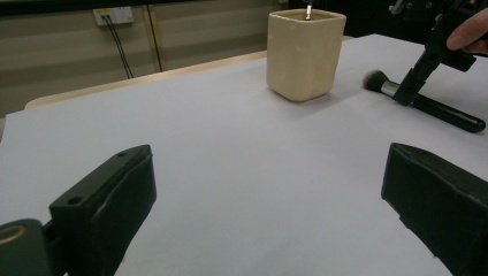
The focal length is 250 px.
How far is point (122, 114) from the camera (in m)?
0.336
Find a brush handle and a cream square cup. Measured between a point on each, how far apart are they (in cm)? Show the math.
Brush handle: at (452, 116), depth ≈ 30.3 cm
Cream square cup: at (304, 41), depth ≈ 30.1 cm
Gap across the image ≈ 20.4 cm
Depth gap = 30.3 − 30.1 = 0.2 cm
Straight-line distance = √(gap across the image² + depth gap²) = √(20.4² + 0.2²) = 20.4 cm
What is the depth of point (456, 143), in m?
0.278
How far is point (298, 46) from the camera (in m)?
0.305
